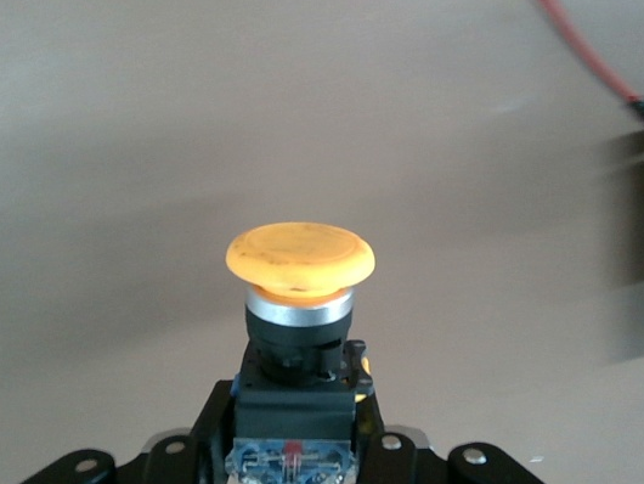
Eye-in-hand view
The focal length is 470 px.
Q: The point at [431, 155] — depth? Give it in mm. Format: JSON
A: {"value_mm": 298}
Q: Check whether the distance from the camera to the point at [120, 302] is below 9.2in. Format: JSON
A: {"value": false}
